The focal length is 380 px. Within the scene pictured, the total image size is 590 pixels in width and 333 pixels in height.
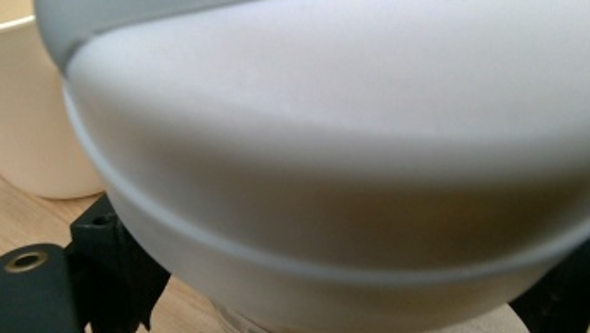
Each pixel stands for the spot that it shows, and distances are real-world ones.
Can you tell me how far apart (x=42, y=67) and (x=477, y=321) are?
0.19 m

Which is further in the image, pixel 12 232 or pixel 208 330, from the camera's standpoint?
pixel 12 232

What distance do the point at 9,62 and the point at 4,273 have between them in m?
0.10

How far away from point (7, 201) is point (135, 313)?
0.15 m

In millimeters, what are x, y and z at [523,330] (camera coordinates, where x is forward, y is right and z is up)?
(145, 89, -64)

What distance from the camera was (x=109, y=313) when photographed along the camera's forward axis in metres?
0.07

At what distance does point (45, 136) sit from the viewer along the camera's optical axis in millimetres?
147

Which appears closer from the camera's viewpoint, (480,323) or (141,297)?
(141,297)

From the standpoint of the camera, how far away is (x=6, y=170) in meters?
0.16

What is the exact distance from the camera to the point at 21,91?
0.13 meters

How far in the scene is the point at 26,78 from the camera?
0.418 feet

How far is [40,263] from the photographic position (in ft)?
0.20

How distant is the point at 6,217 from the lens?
176mm

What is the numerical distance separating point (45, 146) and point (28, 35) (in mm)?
50

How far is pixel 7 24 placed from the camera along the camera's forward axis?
11.5cm

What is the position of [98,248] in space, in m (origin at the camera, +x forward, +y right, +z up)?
(0.071, -0.038, -0.016)

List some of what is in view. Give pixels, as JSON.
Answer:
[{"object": "white cup", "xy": [339, 157]}]

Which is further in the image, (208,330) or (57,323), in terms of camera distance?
(208,330)
